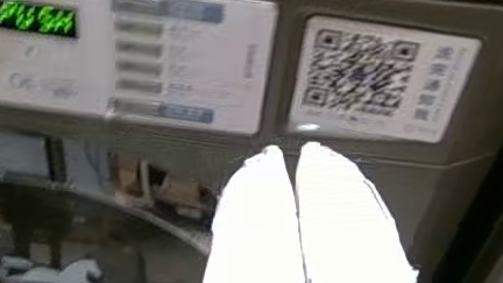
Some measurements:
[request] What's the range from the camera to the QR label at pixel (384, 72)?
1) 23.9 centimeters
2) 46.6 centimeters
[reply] 2
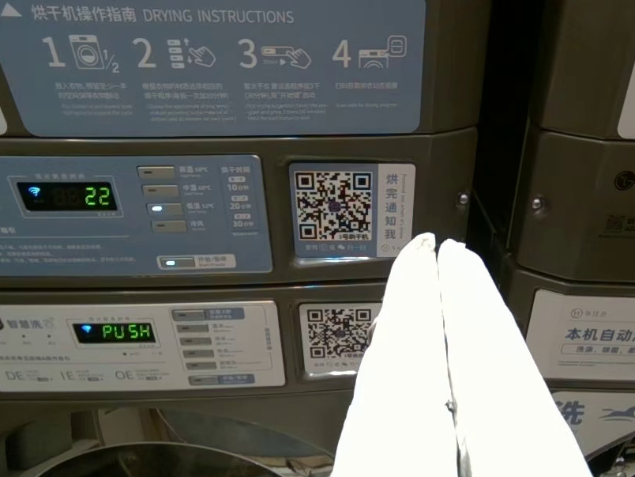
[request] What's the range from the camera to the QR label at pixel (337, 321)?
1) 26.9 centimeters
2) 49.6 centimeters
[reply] 2
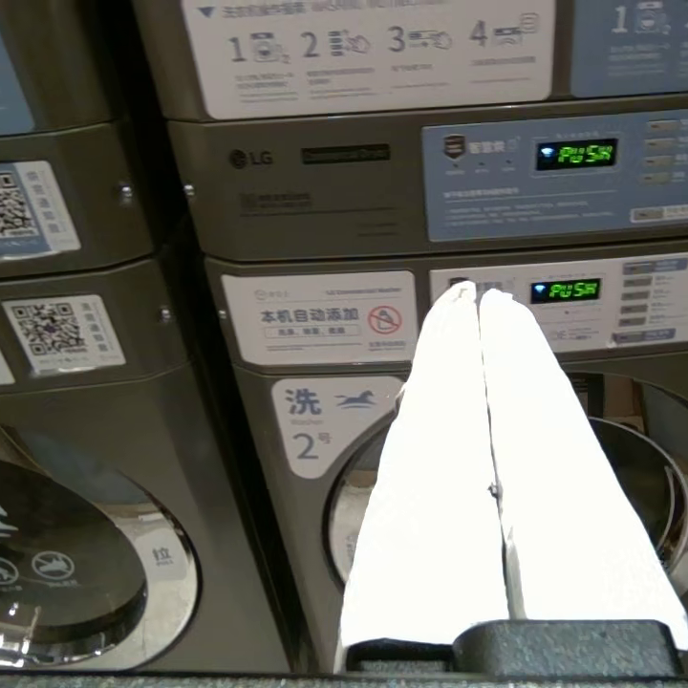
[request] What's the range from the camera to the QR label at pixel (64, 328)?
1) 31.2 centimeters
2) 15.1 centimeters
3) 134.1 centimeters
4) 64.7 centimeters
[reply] 4
